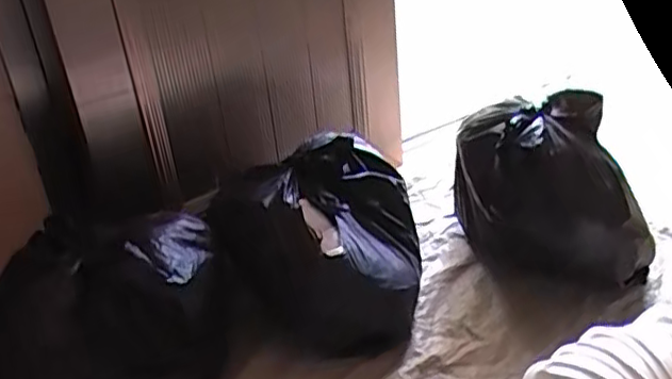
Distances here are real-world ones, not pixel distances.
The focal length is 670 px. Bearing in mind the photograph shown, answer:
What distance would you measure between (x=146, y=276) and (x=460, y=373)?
53.5 cm

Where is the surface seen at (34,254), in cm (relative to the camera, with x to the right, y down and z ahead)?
(-43.1, 9.4, 96.4)

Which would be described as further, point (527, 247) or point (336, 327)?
point (527, 247)

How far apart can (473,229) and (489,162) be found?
183mm

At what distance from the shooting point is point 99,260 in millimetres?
919

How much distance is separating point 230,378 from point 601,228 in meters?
0.678

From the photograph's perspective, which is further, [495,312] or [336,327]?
[495,312]

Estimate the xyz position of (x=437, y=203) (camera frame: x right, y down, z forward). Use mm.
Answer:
(240, 34, 1596)

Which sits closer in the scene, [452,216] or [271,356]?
[271,356]

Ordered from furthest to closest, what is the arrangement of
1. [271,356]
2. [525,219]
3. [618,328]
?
[525,219] → [271,356] → [618,328]

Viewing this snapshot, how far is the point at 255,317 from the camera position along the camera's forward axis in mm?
1040

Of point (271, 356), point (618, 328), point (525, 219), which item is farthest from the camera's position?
point (525, 219)

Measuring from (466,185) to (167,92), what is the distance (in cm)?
63.2

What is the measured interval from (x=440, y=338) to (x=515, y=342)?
0.130m

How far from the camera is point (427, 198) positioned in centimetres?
161.8

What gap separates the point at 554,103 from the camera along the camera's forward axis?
1.276 metres

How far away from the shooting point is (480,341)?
1185 millimetres

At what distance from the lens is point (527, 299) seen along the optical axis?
4.105 ft

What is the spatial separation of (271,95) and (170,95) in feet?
0.823

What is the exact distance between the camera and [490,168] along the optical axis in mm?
1240

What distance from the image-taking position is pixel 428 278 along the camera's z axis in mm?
1323

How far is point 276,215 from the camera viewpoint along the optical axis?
109.5 centimetres

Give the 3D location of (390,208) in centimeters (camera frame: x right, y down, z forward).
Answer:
(10.1, 3.5, 125.3)
